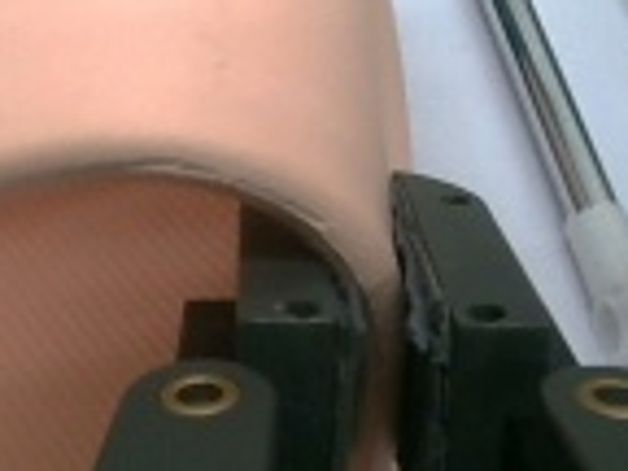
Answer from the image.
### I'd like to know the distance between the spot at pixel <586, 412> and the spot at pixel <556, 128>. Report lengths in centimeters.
They're about 12.4 cm apart.

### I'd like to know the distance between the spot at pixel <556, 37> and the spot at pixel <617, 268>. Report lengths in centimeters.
They're about 6.1 cm apart.

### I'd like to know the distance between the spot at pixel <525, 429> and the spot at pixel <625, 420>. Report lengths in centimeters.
They're about 0.9 cm apart.

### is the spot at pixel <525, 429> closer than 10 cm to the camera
yes

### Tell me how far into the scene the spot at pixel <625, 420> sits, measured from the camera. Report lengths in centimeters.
About 7.3 cm from the camera.

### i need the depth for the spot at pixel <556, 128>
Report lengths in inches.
About 7.5 in.

